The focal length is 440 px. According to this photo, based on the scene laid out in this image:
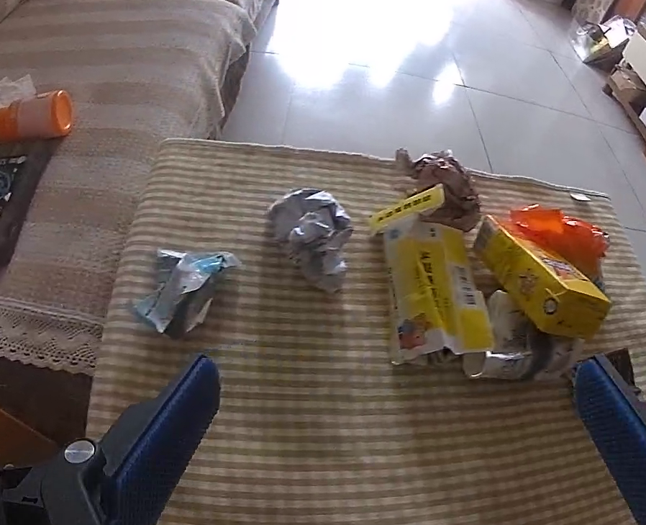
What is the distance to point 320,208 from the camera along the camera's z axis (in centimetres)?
34.6

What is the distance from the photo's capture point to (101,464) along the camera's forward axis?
0.235ft

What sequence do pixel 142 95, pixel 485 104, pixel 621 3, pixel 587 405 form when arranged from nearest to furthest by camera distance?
pixel 587 405
pixel 142 95
pixel 485 104
pixel 621 3

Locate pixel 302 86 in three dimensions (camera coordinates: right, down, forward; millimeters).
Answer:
(-75, -530, 1276)

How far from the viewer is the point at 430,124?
125.7 centimetres

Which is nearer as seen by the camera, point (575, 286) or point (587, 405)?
point (587, 405)

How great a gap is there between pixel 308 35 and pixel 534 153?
91.7 cm

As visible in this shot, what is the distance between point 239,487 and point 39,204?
380 millimetres

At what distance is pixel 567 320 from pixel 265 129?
100.6cm

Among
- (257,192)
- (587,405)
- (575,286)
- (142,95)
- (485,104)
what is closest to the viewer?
(587,405)

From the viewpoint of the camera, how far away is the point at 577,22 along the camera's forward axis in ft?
6.026

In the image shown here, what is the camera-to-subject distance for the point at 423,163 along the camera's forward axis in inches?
15.65

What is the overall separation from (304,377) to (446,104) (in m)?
1.259

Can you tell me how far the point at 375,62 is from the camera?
1.429 metres

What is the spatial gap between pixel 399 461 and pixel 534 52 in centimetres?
208.4

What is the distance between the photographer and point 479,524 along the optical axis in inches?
10.13

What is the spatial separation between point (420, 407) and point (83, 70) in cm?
67.0

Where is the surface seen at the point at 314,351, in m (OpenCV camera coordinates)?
(-0.007, 0.066, 0.325)

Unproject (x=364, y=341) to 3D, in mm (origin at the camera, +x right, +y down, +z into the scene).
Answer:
(31, 61, 335)

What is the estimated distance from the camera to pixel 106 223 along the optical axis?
430mm

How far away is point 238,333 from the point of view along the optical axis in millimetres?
325

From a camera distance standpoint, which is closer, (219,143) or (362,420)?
(362,420)

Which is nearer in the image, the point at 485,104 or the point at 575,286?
the point at 575,286
